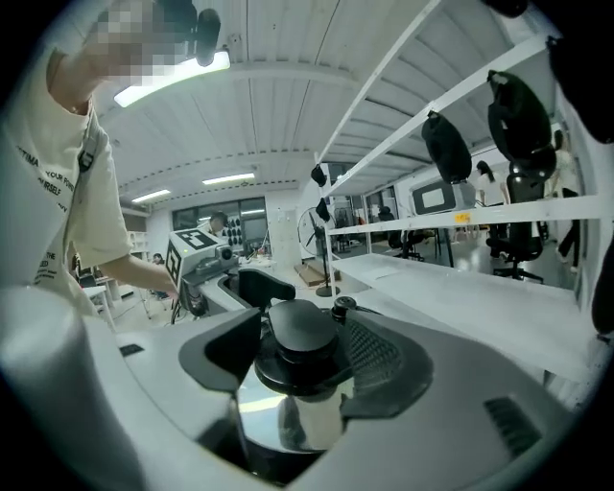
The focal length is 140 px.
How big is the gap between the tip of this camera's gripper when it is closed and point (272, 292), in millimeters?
117

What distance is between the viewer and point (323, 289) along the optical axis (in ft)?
8.137

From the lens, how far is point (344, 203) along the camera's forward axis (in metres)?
5.305

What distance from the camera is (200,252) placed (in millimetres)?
181

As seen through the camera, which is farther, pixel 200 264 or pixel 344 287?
pixel 344 287

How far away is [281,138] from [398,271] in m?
2.923

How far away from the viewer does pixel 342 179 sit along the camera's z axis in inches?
45.53

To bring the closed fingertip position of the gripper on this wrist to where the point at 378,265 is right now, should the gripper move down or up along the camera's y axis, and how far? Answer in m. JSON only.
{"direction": "down", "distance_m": 0.166}

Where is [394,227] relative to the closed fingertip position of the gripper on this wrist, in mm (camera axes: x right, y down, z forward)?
(484, -126, 585)

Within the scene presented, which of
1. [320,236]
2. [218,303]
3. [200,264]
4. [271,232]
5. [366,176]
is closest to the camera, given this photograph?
[218,303]

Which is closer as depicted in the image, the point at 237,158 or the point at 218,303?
the point at 218,303

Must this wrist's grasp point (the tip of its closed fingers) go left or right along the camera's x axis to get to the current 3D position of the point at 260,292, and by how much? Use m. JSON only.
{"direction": "left", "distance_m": 0.065}

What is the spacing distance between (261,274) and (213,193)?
16.563ft

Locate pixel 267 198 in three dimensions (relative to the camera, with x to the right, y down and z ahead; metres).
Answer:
(-1.193, -1.403, 4.489)

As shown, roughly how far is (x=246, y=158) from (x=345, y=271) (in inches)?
122.03

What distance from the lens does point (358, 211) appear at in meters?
5.440

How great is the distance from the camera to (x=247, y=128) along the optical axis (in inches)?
79.15

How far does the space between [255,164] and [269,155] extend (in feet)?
1.650

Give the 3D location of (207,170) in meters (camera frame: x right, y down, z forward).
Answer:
(-2.193, -1.623, 2.751)

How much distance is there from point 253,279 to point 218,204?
191.48 inches

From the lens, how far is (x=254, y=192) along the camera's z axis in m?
4.376

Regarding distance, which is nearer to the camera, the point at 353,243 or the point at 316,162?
the point at 316,162

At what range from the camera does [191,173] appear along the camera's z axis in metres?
2.615

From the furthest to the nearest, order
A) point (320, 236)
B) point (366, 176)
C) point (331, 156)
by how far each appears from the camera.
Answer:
point (320, 236) → point (331, 156) → point (366, 176)

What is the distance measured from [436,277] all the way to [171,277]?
48.73 inches

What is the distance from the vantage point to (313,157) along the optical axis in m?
3.182

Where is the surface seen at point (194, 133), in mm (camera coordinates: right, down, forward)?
(-1818, -1785, 1719)
